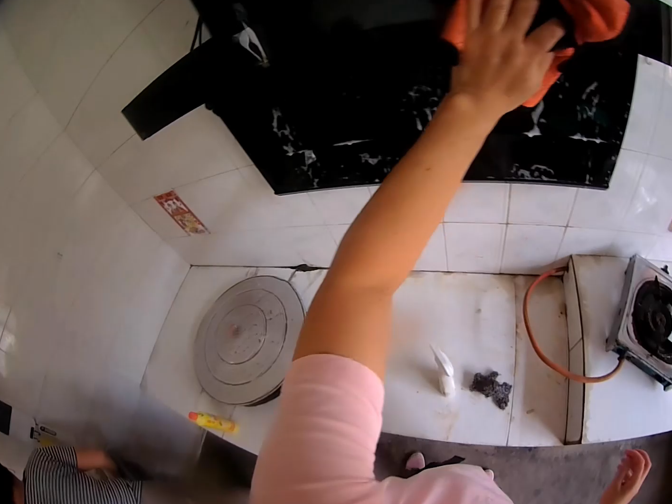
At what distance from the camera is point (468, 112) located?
223mm

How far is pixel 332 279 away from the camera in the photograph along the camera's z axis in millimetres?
252

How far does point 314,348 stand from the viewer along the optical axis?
22.8 centimetres

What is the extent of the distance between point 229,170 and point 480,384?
1.045 meters

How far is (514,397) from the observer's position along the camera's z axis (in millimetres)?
679

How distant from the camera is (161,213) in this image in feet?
4.082

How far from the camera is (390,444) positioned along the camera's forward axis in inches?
46.88

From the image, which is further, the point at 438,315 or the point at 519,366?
the point at 438,315

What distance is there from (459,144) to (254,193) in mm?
881

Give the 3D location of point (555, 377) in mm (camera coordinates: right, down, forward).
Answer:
(676, 373, 654)

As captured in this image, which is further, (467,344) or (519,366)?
(467,344)

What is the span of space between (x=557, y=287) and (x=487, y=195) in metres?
0.469

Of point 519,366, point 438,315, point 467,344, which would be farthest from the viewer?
point 438,315

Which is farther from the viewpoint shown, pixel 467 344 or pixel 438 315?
pixel 438 315

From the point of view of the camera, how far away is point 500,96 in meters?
0.210

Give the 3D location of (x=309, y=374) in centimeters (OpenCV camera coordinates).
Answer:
(-1.9, 8.5, 19.3)

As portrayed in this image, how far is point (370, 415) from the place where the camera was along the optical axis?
0.181 meters

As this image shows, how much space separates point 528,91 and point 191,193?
117.9 cm

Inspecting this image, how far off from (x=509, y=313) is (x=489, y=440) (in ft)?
1.438

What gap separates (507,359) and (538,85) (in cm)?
83.3

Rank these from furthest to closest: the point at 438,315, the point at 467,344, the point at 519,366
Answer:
the point at 438,315 > the point at 467,344 > the point at 519,366

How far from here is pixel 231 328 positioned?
1.045 m

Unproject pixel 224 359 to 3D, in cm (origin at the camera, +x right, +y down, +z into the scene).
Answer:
(-43.5, 40.2, 101.5)
